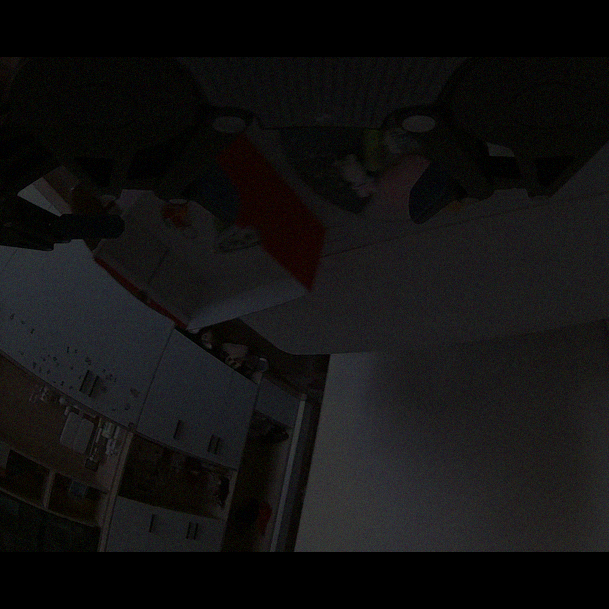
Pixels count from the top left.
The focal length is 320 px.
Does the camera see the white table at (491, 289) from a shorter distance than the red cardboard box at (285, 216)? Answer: nope
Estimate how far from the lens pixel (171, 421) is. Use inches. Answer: 76.4 inches
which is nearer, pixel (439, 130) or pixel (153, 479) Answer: pixel (439, 130)
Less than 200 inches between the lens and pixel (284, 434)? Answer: yep
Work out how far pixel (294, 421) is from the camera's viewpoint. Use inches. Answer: 118.7 inches
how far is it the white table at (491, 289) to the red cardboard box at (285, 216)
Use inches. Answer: 12.7 inches
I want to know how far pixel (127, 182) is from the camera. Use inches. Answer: 3.1 inches
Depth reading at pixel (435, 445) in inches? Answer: 39.4 inches
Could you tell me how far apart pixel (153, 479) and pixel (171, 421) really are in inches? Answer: 22.5 inches
